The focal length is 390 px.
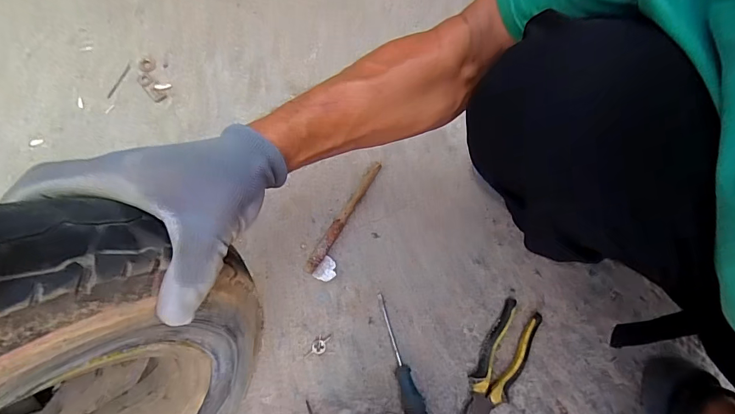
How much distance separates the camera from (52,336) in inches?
6.78

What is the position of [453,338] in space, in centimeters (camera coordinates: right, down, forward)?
(12.0, 18.4, 54.2)

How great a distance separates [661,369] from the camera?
1.696 ft

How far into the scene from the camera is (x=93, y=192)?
0.22 metres

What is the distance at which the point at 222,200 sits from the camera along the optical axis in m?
0.24

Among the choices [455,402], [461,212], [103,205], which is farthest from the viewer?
[461,212]

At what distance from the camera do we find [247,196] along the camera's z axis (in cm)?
25.2

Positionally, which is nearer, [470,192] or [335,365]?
[335,365]

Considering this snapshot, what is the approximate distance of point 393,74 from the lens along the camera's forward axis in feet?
1.06

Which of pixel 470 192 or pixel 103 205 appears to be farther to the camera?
pixel 470 192

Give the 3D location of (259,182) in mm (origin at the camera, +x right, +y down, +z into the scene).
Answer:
(-74, -17, 266)

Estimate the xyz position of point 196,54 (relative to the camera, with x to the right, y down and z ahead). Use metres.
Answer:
(-0.291, -0.260, 0.662)

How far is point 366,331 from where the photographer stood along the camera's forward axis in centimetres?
54.1

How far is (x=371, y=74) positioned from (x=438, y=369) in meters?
0.40

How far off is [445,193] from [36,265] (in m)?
0.51

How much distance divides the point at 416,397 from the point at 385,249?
0.20 metres

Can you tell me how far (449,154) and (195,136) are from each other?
0.41 meters

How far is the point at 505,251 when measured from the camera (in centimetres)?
57.5

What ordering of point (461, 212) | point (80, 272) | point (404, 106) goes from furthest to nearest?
point (461, 212)
point (404, 106)
point (80, 272)

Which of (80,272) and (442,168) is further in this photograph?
(442,168)

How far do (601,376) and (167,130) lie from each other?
739 millimetres

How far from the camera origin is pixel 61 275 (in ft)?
0.57

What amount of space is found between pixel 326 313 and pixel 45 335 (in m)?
0.40
